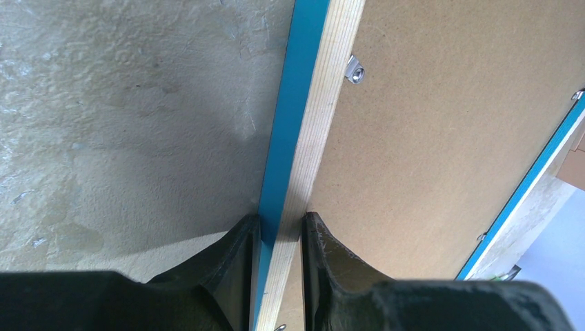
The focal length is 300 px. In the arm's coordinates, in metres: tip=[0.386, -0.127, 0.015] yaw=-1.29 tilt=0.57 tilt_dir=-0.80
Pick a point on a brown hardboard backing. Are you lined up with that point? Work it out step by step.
Brown hardboard backing: pixel (448, 120)
Spot straight below the gripper: (281, 218)
Offset right in the picture: about 0.116 m
Offset up in the picture: about 0.028 m
Picture right, in the arm's axes = (cos(yaw), sin(yaw)) = (cos(-1.29), sin(-1.29)) = (0.277, -0.961)
Picture up, in the arm's axes = (-sin(yaw), cos(yaw)) = (0.961, 0.277)
Move = offset right * picture right + offset up * picture up = 0.116 * (0.277, -0.961) + 0.028 * (0.961, 0.277) = (0.059, -0.104) m
Target = tip + move = (0.386, -0.127) + (0.059, -0.104) = (0.445, -0.231) m
Distance to move = sqrt(0.059^2 + (-0.104)^2) = 0.120 m
Lined up (within 0.02 m)? 0.120 >= 0.02, so no
